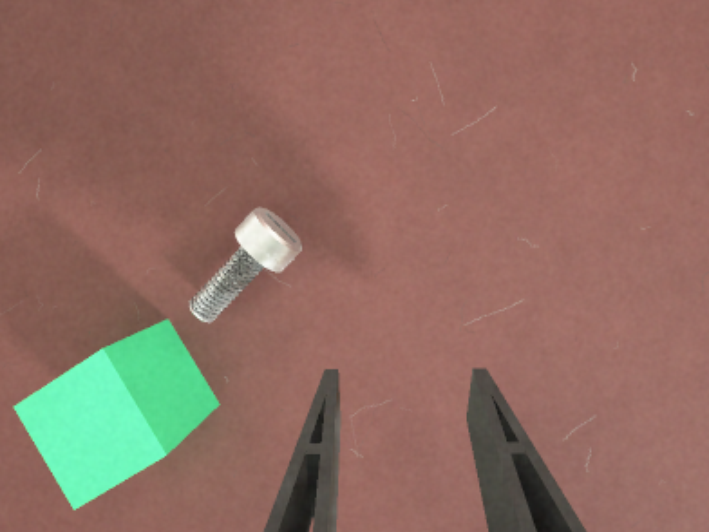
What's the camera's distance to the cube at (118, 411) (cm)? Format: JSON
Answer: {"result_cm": 14}
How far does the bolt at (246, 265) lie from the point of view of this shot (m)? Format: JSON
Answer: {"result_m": 0.15}
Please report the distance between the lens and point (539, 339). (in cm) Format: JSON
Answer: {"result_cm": 15}
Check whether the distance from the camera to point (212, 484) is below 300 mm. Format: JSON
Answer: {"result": true}
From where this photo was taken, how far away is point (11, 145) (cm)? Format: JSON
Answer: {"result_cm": 17}
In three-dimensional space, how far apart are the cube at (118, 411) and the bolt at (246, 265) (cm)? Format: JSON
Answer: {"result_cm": 5}
